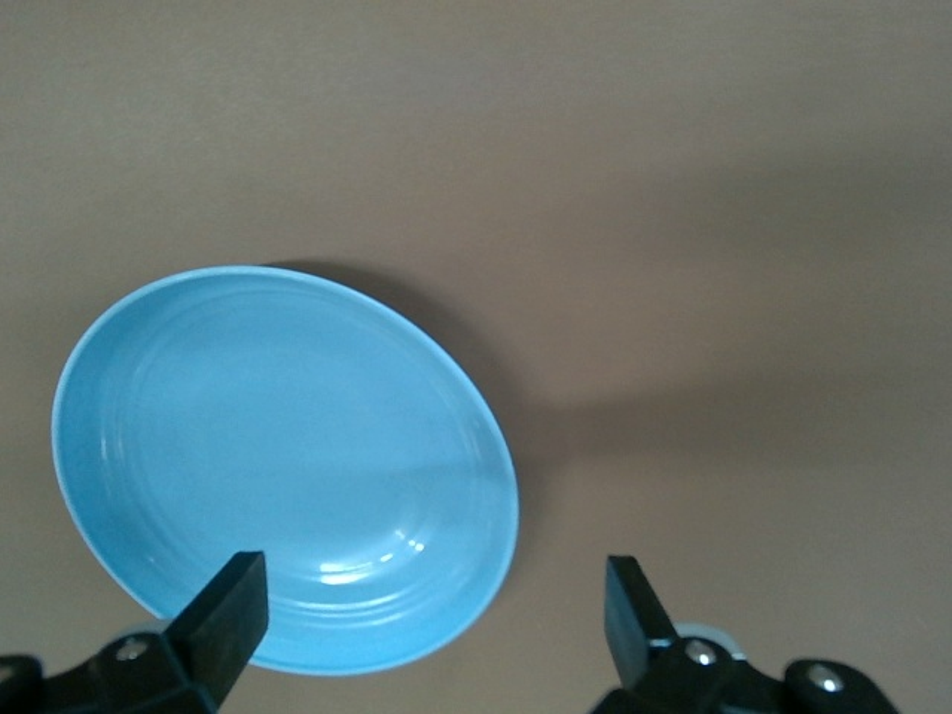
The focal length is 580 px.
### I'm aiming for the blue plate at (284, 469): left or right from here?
left

